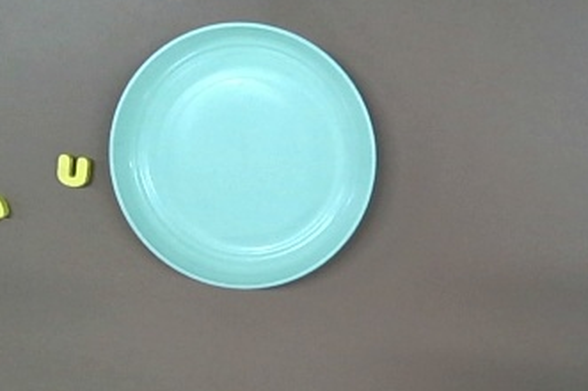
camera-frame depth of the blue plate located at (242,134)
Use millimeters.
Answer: 529
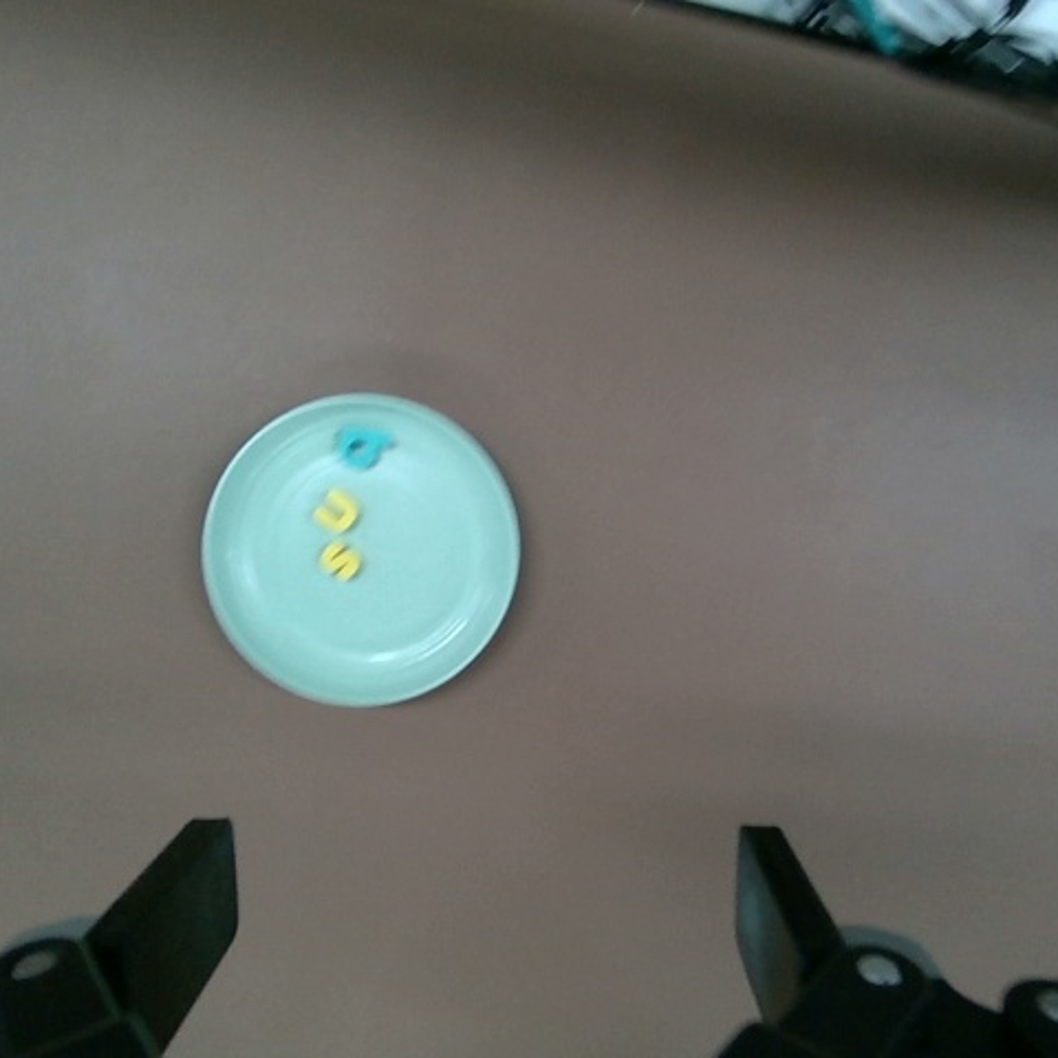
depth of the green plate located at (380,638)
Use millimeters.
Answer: 568
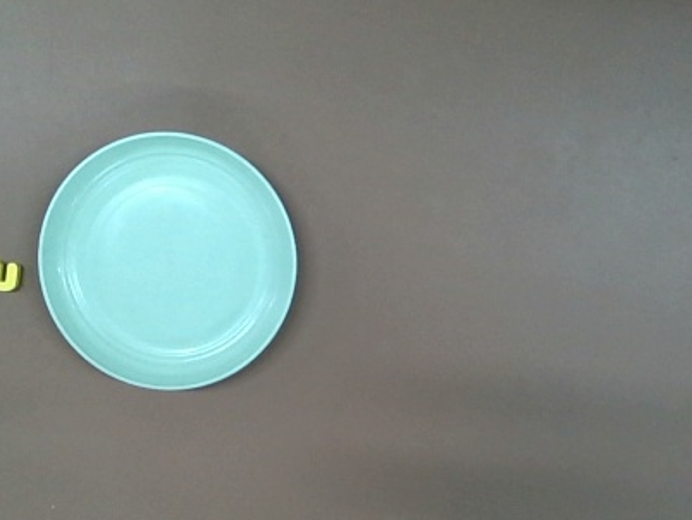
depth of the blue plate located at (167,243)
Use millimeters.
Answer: 529
